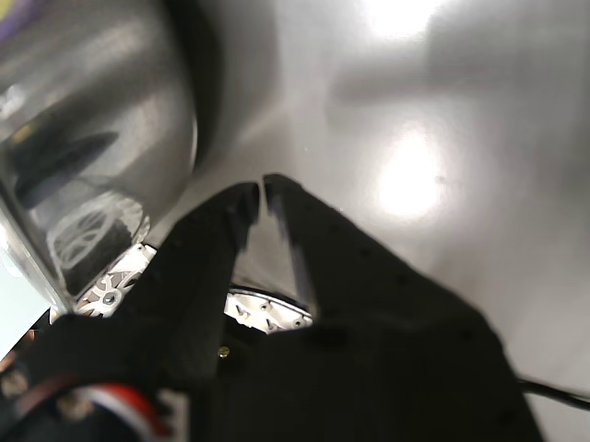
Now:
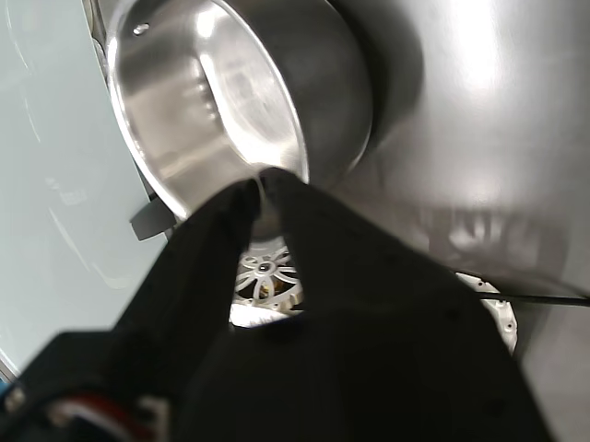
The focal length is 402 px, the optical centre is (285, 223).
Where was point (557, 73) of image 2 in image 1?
[550, 67]
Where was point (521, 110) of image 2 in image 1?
[463, 127]
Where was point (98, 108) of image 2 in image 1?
out of view
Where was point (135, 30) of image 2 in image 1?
out of view
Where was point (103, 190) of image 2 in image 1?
out of view
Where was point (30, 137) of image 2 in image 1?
out of view
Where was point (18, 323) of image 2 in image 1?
out of view
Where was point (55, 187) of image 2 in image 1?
out of view
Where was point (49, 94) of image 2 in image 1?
out of view
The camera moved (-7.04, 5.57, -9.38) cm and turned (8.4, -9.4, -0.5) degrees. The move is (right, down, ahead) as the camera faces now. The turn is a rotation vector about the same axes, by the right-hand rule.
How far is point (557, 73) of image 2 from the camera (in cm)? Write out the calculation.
Same point in image 1: (550, 67)
Lens distortion: too large to triangulate
Estimated depth ~ 16.7 cm
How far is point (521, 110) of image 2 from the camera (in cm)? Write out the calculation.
Same point in image 1: (463, 127)
Lens distortion: too large to triangulate
Estimated depth ~ 19.8 cm
